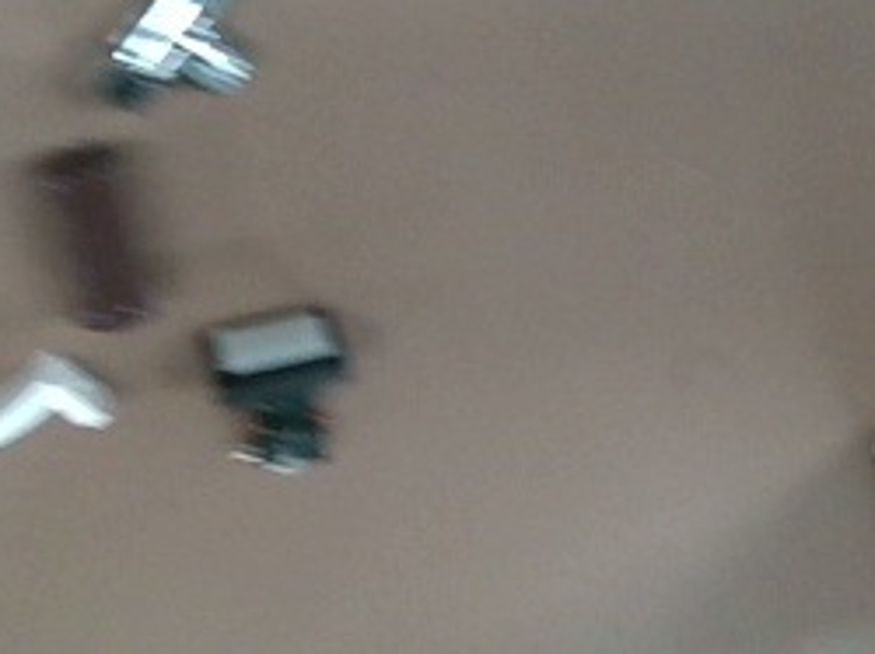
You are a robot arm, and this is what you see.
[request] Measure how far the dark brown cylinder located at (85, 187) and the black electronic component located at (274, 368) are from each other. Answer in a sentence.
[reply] That's roughly 9.7 cm.
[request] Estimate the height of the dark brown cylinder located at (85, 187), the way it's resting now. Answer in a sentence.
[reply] It's 2.0 cm tall.
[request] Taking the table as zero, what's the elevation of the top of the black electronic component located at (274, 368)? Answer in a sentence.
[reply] Its top is 2.8 cm up.
